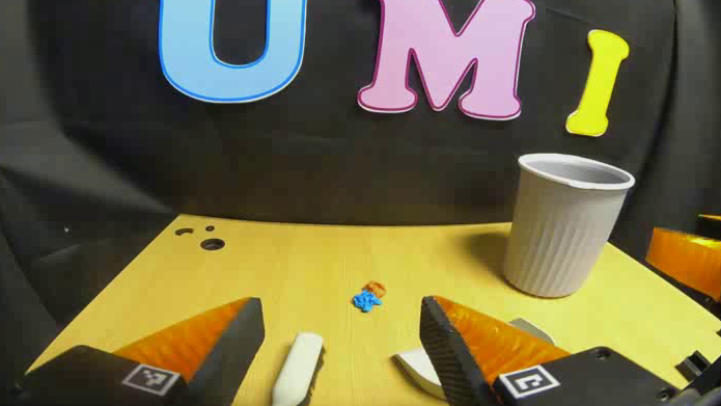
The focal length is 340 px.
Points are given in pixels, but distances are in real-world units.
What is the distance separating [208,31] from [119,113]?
294mm

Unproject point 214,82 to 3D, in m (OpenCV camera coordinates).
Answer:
(-0.274, -0.249, 0.537)

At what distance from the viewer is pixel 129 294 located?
1.528ft

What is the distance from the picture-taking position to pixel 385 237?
756mm

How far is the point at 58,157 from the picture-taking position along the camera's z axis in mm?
542

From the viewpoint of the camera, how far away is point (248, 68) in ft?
1.74

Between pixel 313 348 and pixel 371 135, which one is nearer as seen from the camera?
pixel 313 348

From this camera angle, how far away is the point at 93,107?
1.757 ft

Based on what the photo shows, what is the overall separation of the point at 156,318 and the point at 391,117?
23.22 inches

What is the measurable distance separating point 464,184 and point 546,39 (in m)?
0.40

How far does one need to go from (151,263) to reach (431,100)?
667 millimetres

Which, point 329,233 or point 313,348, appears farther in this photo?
point 329,233

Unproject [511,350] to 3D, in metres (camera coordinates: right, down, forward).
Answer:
(0.058, 0.066, 0.106)

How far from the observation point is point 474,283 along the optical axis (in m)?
0.58

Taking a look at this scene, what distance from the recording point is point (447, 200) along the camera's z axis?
2.444 feet

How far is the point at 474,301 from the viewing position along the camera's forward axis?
532mm

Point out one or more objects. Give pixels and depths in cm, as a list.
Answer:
- desktop (317, 261): 65.1 cm
- broom (286, 395): 30.6 cm
